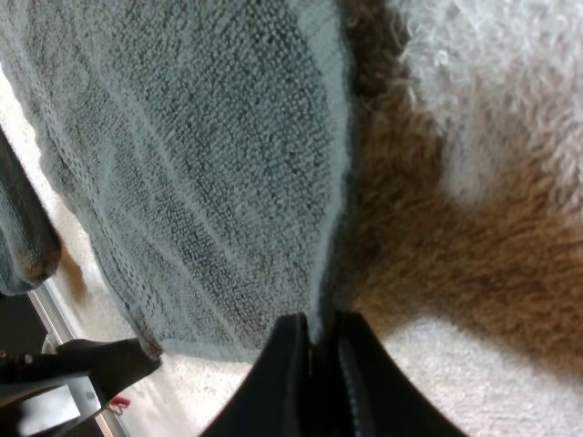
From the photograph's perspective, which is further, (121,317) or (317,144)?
(121,317)

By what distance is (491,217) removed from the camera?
0.353ft

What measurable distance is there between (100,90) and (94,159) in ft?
0.178

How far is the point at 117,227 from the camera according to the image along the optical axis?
291 mm

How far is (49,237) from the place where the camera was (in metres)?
0.457

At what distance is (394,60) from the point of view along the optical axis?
109 mm

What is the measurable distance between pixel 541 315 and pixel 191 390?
269 millimetres

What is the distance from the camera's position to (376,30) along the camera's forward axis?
0.110 meters

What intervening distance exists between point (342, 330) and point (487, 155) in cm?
4.2

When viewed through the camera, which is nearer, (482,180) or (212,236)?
(482,180)

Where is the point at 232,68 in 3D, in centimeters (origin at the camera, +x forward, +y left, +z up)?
(15.2, 1.8, 4.3)

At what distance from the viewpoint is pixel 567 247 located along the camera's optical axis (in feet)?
0.321

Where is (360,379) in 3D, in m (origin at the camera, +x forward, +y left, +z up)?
(0.083, -0.009, -0.023)

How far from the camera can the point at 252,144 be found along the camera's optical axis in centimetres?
15.9

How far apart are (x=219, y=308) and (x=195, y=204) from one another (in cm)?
4.9

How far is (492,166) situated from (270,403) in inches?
2.34

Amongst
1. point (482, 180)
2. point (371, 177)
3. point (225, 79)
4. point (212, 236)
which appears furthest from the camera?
point (212, 236)

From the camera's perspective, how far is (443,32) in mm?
99

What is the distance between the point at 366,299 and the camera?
0.504ft

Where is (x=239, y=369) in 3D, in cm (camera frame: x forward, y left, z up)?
(25.7, 2.7, -6.6)

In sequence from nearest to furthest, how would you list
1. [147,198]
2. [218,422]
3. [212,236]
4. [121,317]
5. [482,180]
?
[218,422] < [482,180] < [212,236] < [147,198] < [121,317]

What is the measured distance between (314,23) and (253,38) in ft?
0.077
